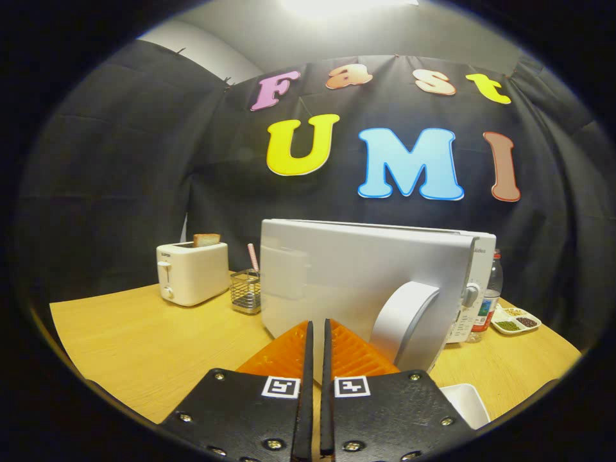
[request] Figure out whether point (372, 100) or point (185, 271) is nearer the camera.
[reply] Looks like point (185, 271).
[request] Figure out whether point (359, 219) or point (163, 283) is nearer the camera.
[reply] Looks like point (163, 283).
[request] Figure out whether point (242, 135) or point (483, 188) is nearer the camera.
[reply] Looks like point (483, 188).
[request] Could you estimate how far point (331, 99) is from the camera?
[reply] That's 0.733 m.
[request] So how far is point (483, 188) from point (359, 219)?
[reply] Approximately 0.450 m.
[request] Please determine how far apart point (372, 100) and point (163, 283) are.
[reply] About 1.002 m.
